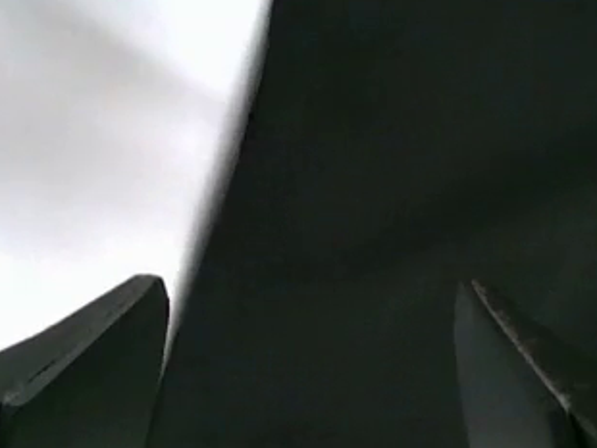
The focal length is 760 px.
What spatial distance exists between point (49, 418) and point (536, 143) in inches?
9.47

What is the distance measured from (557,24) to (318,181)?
10.4 centimetres

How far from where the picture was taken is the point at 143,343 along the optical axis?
137mm

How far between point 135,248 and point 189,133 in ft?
0.18

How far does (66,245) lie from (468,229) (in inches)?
6.26

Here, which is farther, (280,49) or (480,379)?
(280,49)

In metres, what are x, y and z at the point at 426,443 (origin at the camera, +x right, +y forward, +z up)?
(0.067, 0.390, -0.113)

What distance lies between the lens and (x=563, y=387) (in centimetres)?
8.8

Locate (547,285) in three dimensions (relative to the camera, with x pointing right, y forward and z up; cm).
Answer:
(11.0, 32.8, -2.7)

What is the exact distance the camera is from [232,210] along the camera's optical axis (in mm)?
289

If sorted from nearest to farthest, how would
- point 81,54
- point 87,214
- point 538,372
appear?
point 538,372 < point 81,54 < point 87,214

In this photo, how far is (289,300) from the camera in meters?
0.32

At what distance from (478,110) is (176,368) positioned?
0.17 m

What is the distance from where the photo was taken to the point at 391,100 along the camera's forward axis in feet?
0.89

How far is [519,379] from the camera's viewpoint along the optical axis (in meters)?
0.10

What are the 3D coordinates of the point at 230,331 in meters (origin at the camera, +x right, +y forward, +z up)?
(-0.028, 0.323, -0.045)

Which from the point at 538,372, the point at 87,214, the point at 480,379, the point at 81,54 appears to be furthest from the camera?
the point at 87,214

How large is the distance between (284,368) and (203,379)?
3.6 centimetres

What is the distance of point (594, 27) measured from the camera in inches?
10.54

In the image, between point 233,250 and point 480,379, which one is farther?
point 233,250

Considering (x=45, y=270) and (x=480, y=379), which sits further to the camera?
(x=45, y=270)

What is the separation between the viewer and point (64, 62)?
0.807 ft

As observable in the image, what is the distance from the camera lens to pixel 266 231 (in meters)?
0.30
